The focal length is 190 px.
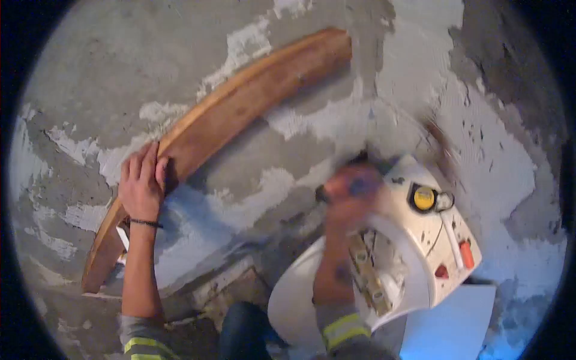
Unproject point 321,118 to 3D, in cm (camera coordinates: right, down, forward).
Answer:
(8.3, -19.6, 50.7)

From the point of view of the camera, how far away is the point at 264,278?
3.344ft

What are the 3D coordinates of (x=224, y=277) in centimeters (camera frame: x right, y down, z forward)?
(-43.3, 58.6, 102.6)

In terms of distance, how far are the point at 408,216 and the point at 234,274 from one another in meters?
1.04

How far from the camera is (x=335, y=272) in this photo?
1.217 feet

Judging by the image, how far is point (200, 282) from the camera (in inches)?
37.71

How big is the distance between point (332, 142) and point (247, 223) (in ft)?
1.51

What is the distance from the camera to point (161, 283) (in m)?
0.72

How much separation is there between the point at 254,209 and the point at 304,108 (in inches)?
16.58

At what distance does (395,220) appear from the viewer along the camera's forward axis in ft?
1.43

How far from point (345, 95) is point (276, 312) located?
76.3 centimetres

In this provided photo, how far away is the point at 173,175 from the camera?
0.920 ft

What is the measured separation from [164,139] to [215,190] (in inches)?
9.52

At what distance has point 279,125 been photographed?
43.3 centimetres

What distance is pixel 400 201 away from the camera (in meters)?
0.43

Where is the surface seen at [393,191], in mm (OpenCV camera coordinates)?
(273, 16, 449)

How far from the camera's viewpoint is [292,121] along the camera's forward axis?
451 millimetres
